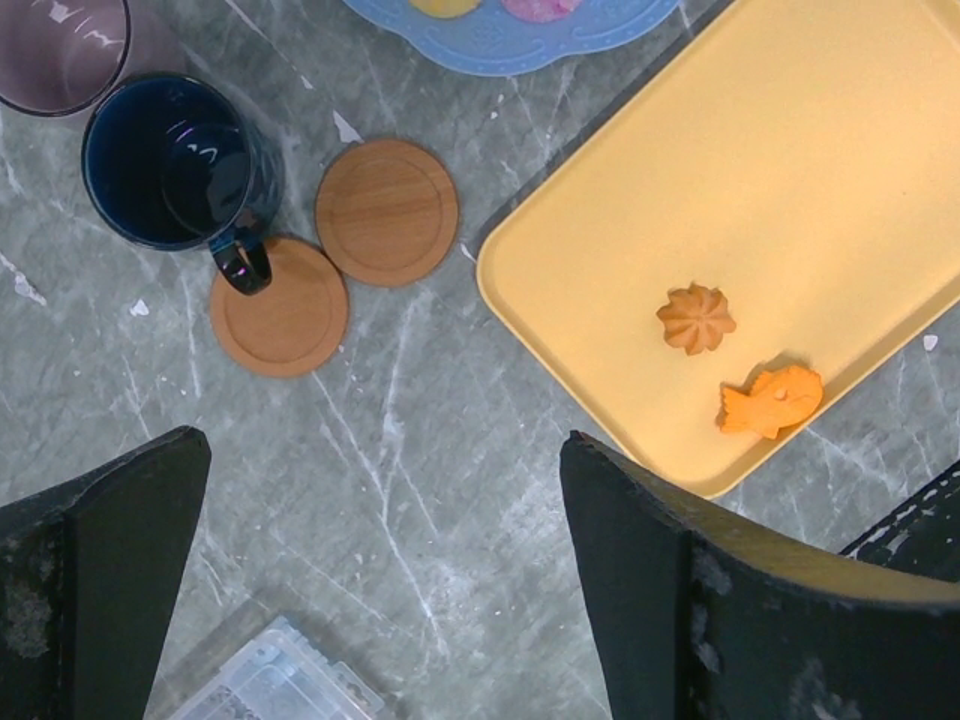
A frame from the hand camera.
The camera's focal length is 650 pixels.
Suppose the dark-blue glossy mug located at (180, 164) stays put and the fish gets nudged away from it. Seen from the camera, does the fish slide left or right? right
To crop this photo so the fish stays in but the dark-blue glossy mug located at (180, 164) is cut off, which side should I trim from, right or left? left
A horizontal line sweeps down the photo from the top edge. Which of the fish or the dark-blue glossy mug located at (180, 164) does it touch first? the dark-blue glossy mug
